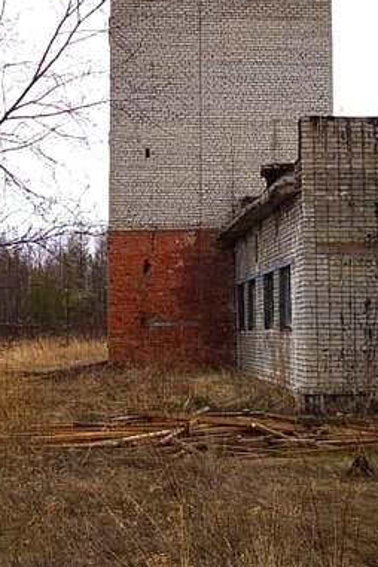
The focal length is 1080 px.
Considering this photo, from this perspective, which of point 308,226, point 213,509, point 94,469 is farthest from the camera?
point 308,226

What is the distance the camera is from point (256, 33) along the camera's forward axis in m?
26.7

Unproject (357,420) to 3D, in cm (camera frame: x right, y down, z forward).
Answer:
(249, 200, 1601)

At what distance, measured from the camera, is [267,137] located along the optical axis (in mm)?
26535

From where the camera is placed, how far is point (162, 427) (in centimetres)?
1456

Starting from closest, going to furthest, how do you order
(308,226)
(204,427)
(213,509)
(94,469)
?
(213,509), (94,469), (204,427), (308,226)

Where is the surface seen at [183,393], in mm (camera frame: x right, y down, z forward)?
(-90, 1966, 19599)

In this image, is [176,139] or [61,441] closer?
[61,441]

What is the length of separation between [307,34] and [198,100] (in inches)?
131

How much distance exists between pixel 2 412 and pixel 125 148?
12591mm

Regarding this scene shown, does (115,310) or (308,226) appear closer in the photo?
(308,226)

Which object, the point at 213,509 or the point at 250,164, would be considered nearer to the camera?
the point at 213,509

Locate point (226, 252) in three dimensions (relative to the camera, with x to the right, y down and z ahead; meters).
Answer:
(0.92, -0.76, 26.20)

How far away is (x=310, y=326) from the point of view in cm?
1731

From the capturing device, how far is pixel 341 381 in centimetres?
1734

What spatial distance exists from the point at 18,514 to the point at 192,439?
5.02 meters

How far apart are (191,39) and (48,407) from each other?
11681 millimetres

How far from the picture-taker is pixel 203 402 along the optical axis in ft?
58.9

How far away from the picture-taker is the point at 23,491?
9978mm

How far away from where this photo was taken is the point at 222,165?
26.3m

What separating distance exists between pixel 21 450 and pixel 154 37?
15.9 m

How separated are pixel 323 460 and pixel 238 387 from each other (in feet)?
23.9

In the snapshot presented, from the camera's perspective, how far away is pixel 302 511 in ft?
26.8
